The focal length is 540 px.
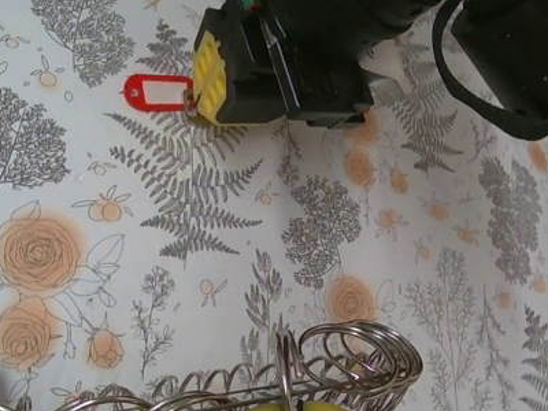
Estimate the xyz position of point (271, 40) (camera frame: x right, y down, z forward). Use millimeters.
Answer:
(-1, -75, 248)

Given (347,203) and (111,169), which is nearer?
(111,169)

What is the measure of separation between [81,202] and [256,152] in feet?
0.393

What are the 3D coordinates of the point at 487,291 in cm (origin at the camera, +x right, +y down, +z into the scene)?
(17.5, 7.0, 43.1)

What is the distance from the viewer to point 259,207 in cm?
34.3

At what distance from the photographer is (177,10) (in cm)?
36.1

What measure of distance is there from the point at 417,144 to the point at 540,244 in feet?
0.538

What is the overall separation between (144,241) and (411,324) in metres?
0.199

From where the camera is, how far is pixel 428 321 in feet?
1.266

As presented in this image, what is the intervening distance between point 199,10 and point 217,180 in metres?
0.125

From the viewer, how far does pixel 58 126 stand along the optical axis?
0.292m

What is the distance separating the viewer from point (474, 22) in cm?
21.6

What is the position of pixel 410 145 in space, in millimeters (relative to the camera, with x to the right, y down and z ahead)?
(112, -49, 440)

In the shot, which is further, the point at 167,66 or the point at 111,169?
the point at 167,66

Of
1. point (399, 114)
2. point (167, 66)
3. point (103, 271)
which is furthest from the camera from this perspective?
point (399, 114)

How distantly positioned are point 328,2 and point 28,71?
17.0 centimetres

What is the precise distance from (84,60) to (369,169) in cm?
21.1

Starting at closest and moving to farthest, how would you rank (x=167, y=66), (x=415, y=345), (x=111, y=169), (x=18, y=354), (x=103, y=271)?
(x=18, y=354) < (x=103, y=271) < (x=111, y=169) < (x=167, y=66) < (x=415, y=345)

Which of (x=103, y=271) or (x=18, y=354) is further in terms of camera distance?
(x=103, y=271)

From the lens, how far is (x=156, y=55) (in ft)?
1.117

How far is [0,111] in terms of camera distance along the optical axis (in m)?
0.279

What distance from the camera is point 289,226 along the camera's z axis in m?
0.350

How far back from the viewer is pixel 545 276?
48.2 centimetres
